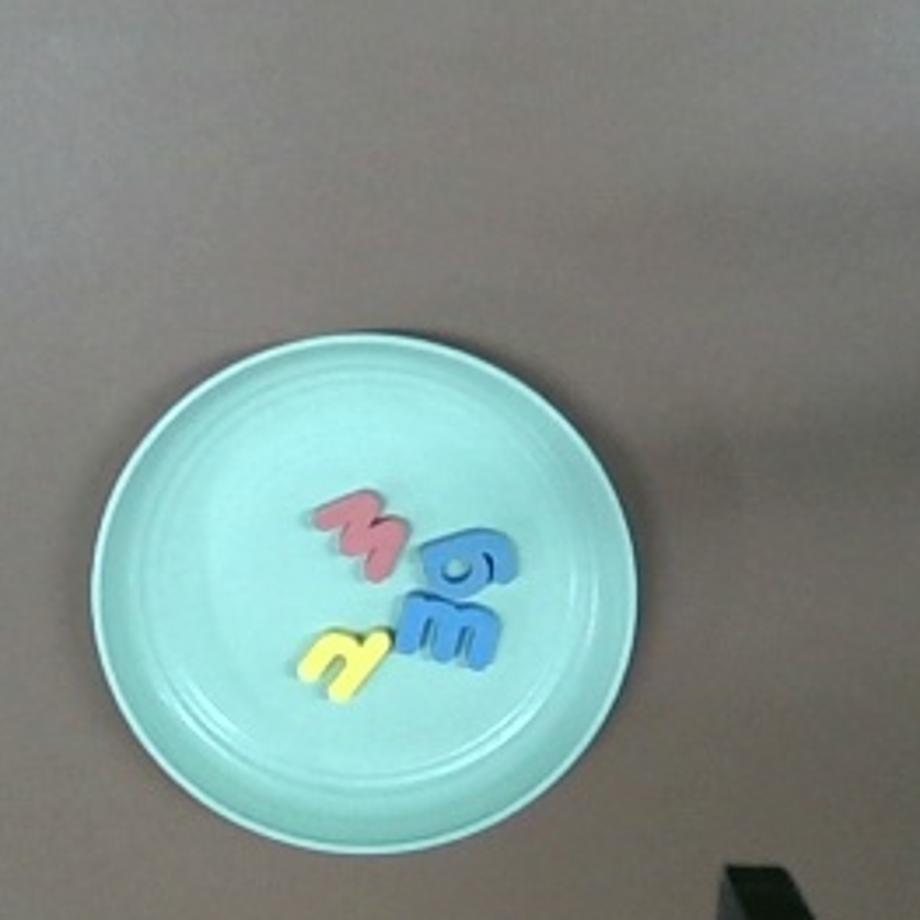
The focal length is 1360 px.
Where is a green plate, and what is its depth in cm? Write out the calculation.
Pixel: (222, 582)
Edges: (177, 406), (553, 782)
Size in the image = sqrt((553 - 177)^2 + (782 - 406)^2) = 532 px
True size ≈ 20.0 cm
Depth = focal length * true size / size in the image = 1360 * 20.0 / 532 = 51.1 cm
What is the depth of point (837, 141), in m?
0.493
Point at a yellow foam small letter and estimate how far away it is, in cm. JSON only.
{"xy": [351, 652], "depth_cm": 51.9}
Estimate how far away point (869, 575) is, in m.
0.526
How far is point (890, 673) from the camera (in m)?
0.534
